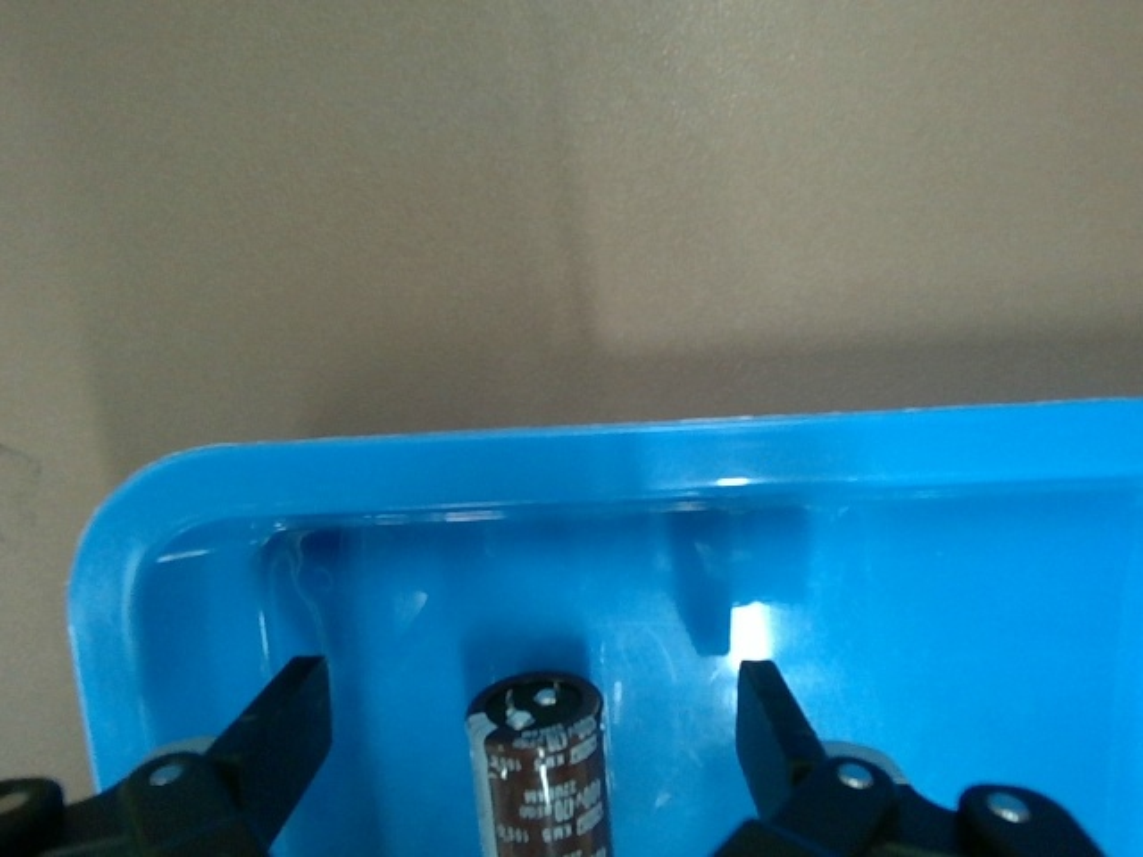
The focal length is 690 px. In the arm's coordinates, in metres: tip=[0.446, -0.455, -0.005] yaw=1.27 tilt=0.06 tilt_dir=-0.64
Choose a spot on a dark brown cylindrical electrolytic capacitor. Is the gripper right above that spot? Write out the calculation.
Dark brown cylindrical electrolytic capacitor: pixel (533, 723)
Going straight down, the gripper lands at: (533, 697)
Error right in the picture ≈ 0.002 m
Error up in the picture ≈ 0.005 m, ignoring height (the point only appears below the landing spot because of the viewpoint)
Picture right, in the arm's axes = (cos(yaw), sin(yaw)) = (cos(1.27), sin(1.27)) = (0.296, 0.955)
Picture up, in the arm's axes = (-sin(yaw), cos(yaw)) = (-0.955, 0.296)
Move = error right × picture right + error up × picture up = 0.002 × (0.296, 0.955) + 0.005 × (-0.955, 0.296) = (-0.004, 0.003) m
Target = tip + move = (0.446, -0.455) + (-0.004, 0.003) = (0.442, -0.452) m
Distance to move = √((-0.004)² + 0.003²) = 0.005 m
Lined up (within 0.02 m)? 0.005 < 0.02, so yes
